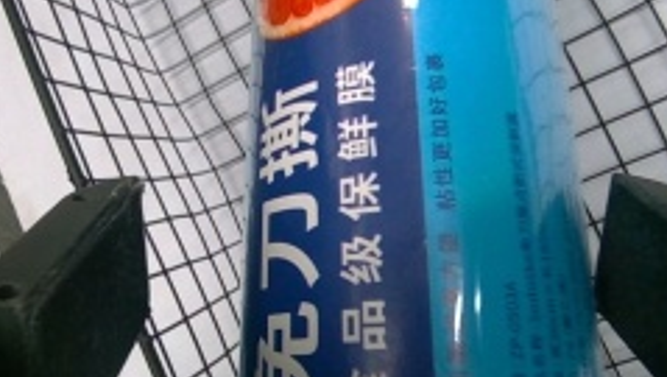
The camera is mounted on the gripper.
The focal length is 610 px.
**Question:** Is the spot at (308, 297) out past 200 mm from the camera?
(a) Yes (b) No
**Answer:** b

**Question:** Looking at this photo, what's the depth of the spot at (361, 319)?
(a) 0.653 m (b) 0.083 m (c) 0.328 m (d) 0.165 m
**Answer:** b

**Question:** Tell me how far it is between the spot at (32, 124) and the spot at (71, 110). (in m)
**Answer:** 0.019 m

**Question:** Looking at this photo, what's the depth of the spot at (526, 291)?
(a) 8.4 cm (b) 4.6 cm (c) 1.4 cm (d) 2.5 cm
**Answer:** a

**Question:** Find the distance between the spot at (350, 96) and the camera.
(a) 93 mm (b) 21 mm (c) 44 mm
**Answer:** a

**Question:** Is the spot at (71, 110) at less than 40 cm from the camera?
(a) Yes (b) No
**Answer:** a

